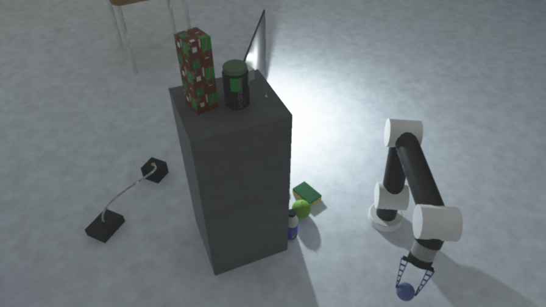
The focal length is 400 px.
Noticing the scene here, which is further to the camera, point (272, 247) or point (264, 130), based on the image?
point (272, 247)

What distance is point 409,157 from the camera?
4.335 feet

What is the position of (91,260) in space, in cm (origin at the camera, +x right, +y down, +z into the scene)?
(-68.5, 40.3, 150.9)

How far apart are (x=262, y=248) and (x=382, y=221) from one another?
1.632 feet

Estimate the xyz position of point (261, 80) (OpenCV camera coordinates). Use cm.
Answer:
(-3.5, -22.7, 124.7)

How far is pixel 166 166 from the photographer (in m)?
1.824

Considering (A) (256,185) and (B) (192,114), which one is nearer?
(B) (192,114)

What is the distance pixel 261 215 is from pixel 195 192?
0.764 feet

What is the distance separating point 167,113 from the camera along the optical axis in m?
2.194

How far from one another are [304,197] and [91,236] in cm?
87.2

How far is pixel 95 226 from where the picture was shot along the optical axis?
157.4 cm

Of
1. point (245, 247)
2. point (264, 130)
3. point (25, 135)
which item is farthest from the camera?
point (25, 135)

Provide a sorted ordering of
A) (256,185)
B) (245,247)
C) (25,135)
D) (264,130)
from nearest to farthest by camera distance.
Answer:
(264,130) → (256,185) → (245,247) → (25,135)

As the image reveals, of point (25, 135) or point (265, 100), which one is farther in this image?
point (25, 135)

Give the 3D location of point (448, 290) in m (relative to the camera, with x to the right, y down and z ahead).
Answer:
(0.620, 0.484, 1.418)

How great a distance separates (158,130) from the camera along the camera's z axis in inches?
82.06

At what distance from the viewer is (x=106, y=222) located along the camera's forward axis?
1592mm

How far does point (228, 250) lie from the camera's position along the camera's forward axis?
1.393 metres

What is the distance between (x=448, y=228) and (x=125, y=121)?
1.678m

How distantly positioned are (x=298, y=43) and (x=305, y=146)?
109.3 cm

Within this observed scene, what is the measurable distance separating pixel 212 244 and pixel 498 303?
1.003m

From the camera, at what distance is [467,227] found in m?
1.622

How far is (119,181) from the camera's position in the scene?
1812 mm
